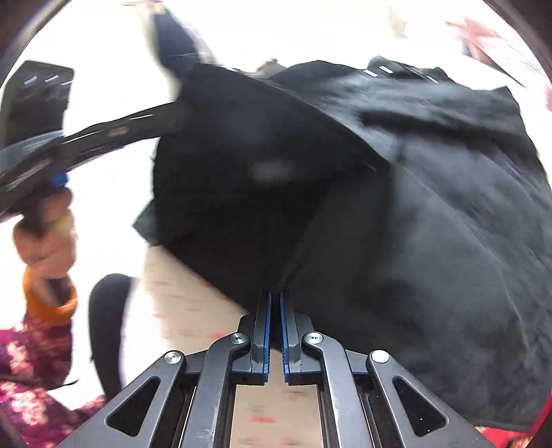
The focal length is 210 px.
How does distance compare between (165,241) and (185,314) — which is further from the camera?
(165,241)

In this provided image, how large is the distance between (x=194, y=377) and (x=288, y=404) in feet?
0.328

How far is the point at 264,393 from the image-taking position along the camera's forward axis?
5.18 inches

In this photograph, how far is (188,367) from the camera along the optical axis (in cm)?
6.5

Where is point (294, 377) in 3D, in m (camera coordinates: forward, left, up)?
(0.067, -0.006, -0.049)

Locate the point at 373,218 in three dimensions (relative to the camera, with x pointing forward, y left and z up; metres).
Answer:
(0.156, -0.076, 0.019)

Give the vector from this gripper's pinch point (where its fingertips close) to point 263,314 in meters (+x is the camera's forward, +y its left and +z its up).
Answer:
(-0.030, 0.008, 0.002)

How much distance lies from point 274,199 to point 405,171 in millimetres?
130

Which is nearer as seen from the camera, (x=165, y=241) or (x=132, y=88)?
(x=165, y=241)

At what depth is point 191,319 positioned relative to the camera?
0.569 feet

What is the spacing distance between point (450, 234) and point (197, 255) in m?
0.236

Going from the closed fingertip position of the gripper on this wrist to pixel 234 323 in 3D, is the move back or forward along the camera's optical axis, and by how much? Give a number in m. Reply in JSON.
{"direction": "forward", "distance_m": 0.039}

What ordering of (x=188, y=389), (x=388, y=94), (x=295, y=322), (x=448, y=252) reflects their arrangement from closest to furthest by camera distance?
(x=188, y=389), (x=295, y=322), (x=448, y=252), (x=388, y=94)

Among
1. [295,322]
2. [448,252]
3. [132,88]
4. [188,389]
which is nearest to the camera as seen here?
[188,389]

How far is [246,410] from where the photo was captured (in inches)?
4.86

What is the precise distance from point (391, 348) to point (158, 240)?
0.889 ft

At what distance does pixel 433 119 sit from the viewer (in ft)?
0.621

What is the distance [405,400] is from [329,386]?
0.030m

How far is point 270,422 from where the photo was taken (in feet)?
0.379

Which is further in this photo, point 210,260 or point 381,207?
point 210,260

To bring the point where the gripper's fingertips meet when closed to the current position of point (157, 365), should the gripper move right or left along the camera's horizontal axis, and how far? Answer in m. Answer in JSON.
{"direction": "left", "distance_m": 0.045}

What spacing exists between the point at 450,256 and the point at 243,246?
0.577 feet

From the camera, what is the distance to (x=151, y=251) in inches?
9.43

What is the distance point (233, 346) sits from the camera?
73 mm

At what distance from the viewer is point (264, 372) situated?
67 mm

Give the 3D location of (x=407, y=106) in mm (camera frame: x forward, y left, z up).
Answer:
(222, -190, 199)

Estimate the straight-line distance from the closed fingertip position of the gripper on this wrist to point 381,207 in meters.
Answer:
0.109
